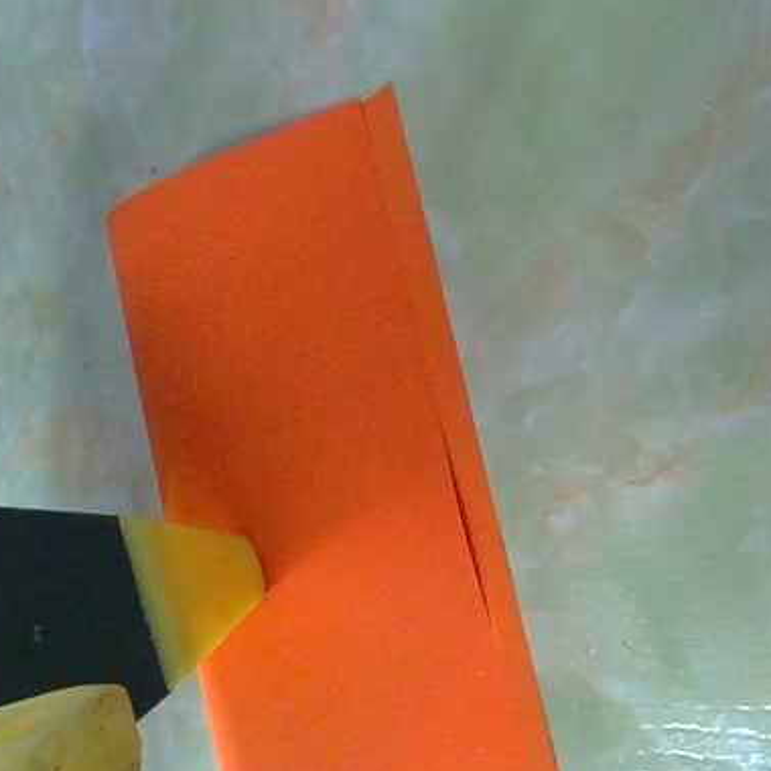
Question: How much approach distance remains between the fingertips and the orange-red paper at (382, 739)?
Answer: 2.8 inches more.

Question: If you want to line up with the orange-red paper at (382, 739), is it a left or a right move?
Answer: I'd say left.

